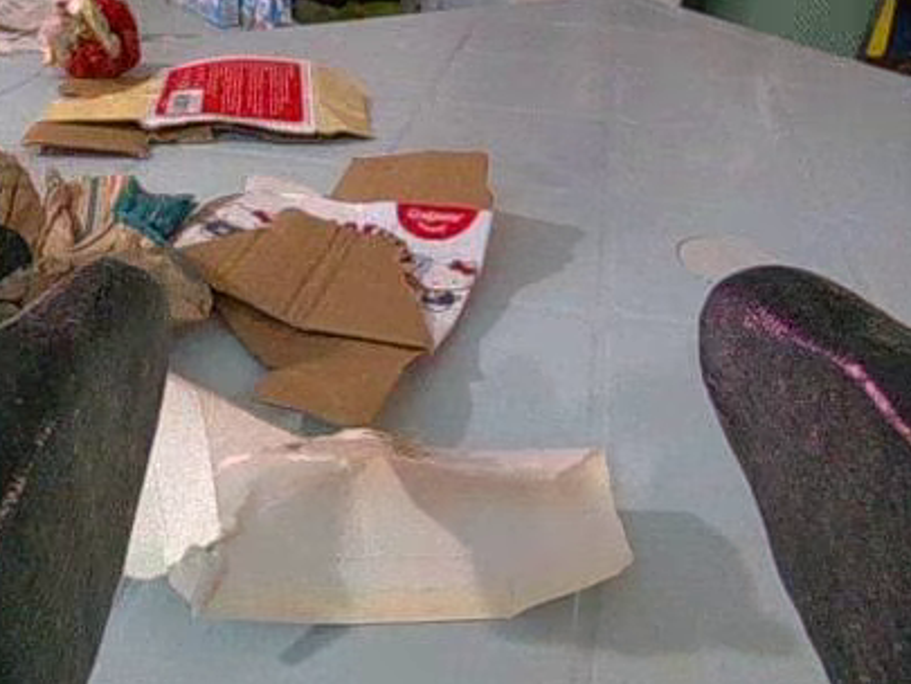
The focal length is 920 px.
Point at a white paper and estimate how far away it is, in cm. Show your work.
Location: (268, 523)
Edge pixels: (368, 622), (400, 440)
Apparent span = √((400 - 368)² + (622 - 440)²) = 185 px
Actual span ≈ 4.6 cm
Distance from the camera = focal length · actual span / apparent span = 920 · 4.6 / 185 = 22.9 cm
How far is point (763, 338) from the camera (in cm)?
9.0
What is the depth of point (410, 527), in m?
0.227
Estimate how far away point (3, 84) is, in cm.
51.9
